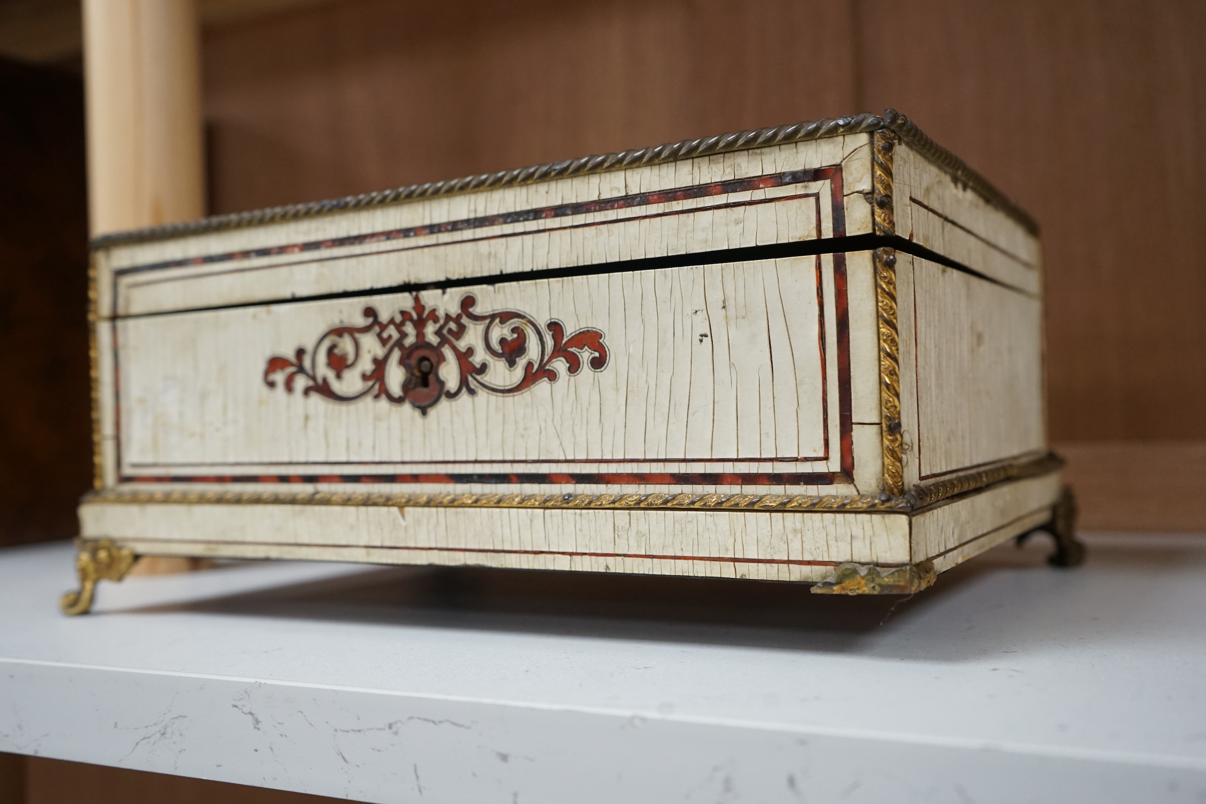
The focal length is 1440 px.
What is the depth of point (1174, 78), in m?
0.64
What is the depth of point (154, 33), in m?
0.63
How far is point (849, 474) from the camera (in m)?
0.40
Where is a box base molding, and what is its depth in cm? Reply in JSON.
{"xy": [590, 536], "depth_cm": 42.9}
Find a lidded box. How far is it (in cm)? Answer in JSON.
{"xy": [592, 372], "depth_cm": 43.2}
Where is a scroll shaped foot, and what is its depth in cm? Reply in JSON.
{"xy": [1061, 532], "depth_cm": 55.0}
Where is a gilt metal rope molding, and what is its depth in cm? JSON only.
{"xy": [603, 498], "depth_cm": 42.7}
